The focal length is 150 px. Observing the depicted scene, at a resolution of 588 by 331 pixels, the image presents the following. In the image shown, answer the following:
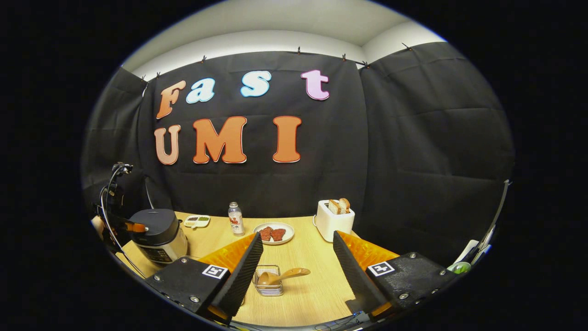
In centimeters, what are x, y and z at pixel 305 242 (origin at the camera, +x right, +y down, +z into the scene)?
(4.2, 36.2, 56.1)

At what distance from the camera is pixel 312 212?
896 millimetres

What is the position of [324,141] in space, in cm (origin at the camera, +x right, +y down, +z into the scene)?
(17.5, -18.9, 85.4)

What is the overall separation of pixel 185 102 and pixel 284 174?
90.6 cm

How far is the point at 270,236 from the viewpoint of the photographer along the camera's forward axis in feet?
1.958

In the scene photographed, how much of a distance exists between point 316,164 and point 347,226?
45.2cm

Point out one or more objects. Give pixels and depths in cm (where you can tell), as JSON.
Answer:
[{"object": "small bottle", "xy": [235, 218], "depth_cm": 59.1}, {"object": "wooden table", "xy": [317, 294]}, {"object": "wire chopstick holder", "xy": [269, 289]}, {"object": "rice cooker", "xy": [158, 234]}, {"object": "small divided dish", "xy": [196, 221], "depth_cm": 67.0}, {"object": "wooden spoon", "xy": [284, 275]}]

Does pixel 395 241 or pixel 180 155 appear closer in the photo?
pixel 395 241

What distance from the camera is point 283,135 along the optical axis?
2.657 feet

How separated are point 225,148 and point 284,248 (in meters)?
0.672

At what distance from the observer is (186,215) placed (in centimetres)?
74.5

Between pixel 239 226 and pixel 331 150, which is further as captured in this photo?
pixel 331 150

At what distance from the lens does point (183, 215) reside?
73.6 centimetres

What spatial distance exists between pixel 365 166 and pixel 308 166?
403 millimetres

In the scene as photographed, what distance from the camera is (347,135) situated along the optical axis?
87.9cm

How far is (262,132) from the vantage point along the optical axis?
79.5 centimetres

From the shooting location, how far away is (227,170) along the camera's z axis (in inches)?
31.36
